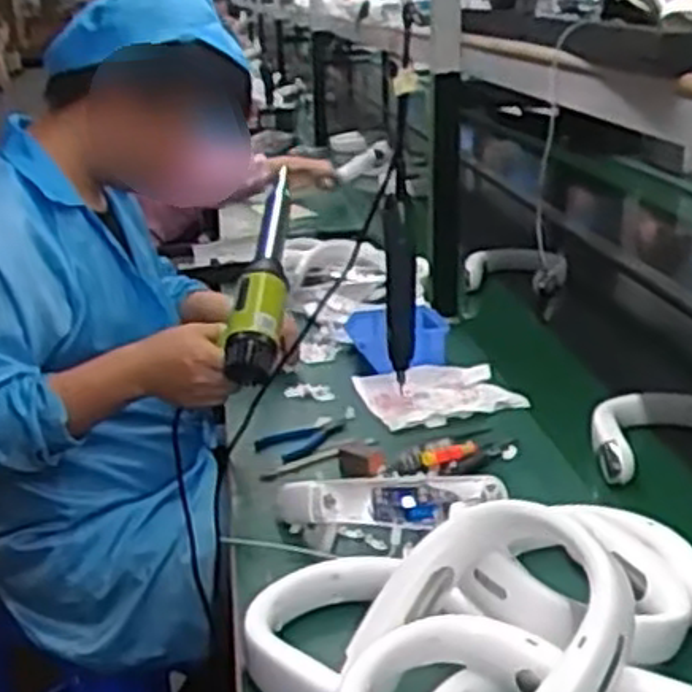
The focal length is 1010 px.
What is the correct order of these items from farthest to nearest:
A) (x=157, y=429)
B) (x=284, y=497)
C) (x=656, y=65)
(x=157, y=429) → (x=284, y=497) → (x=656, y=65)

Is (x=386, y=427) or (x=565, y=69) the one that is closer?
(x=565, y=69)

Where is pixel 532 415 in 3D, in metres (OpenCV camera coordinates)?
(0.245, 0.091, 1.323)

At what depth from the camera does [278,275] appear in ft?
3.525

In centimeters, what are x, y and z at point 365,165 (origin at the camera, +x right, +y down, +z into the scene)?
(4.6, -41.7, 235.7)

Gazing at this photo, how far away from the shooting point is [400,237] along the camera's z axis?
1.112 m

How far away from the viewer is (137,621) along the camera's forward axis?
1253 millimetres

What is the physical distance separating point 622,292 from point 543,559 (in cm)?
167.1

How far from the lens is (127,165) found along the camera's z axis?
1160mm

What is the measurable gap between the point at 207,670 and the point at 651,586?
0.866m

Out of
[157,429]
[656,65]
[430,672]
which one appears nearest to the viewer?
[430,672]

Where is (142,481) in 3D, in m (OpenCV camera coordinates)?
(-0.256, 0.170, 1.265)

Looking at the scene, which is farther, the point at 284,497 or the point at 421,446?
the point at 421,446

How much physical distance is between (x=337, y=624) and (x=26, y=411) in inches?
15.30

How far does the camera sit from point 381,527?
0.996 m

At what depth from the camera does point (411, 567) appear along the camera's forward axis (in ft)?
2.612

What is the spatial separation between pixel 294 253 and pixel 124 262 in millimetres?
541

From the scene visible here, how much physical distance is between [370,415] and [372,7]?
111.7 cm

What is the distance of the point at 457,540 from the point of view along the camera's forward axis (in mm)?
794

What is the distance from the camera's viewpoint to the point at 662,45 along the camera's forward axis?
846 mm

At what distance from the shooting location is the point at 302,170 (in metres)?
2.235

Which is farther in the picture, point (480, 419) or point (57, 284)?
point (480, 419)

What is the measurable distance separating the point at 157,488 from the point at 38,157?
44.1 cm
